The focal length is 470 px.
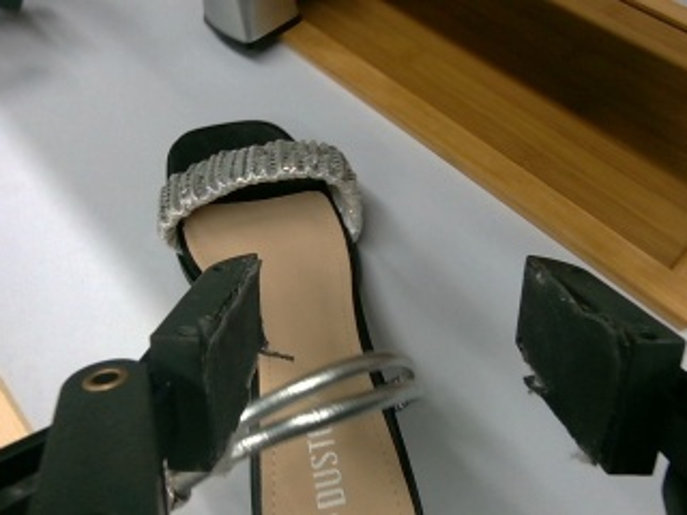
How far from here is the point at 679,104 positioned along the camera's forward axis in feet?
0.956

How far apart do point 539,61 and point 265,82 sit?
18.5 centimetres

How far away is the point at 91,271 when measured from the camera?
0.243 meters

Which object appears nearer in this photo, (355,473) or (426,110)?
(355,473)

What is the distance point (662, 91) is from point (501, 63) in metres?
0.104

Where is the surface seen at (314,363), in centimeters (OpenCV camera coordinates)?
(-1.1, 4.1, 18.0)

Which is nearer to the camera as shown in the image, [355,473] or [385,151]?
[355,473]

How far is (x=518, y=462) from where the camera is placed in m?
0.197

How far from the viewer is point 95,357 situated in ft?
0.725

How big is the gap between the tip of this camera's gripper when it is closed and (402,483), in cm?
7.7

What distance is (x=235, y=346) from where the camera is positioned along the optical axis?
0.082m

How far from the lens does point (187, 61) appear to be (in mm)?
320

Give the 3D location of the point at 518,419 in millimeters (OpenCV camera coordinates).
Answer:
(78, 72, 206)

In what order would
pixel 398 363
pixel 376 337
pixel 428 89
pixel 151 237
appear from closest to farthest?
pixel 398 363 < pixel 376 337 < pixel 151 237 < pixel 428 89

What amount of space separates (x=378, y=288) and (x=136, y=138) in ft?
0.580

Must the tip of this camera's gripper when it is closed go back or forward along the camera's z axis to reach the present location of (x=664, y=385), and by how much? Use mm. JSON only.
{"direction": "back", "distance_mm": 46}

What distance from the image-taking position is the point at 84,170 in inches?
10.82

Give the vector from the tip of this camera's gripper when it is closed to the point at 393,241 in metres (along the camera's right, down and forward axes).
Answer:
(0.017, -0.015, 0.138)

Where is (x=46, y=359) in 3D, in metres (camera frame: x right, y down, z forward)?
(-0.140, 0.048, 0.220)

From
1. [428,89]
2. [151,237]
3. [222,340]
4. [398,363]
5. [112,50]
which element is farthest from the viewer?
[112,50]

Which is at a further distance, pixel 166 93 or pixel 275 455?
pixel 166 93

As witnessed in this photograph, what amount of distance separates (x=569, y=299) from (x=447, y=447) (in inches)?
5.59

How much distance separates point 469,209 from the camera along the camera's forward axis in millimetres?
259

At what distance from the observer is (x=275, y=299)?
0.213 meters

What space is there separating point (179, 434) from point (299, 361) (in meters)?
0.112

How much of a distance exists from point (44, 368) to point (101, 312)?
3.5cm

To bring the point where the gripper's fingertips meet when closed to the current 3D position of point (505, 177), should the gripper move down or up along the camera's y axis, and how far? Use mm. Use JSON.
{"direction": "up", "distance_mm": 51}
